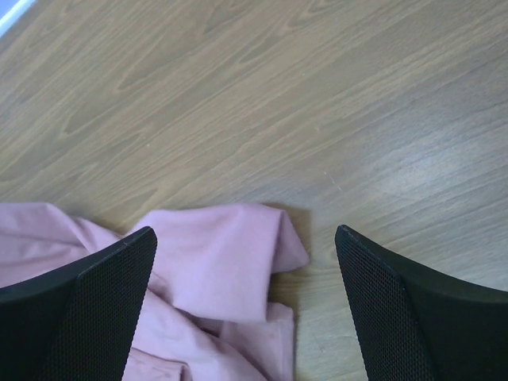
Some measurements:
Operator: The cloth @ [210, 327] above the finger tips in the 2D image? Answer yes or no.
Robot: No
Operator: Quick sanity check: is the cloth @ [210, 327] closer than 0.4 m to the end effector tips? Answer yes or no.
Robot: Yes
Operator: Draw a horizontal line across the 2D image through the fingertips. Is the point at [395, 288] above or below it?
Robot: Below
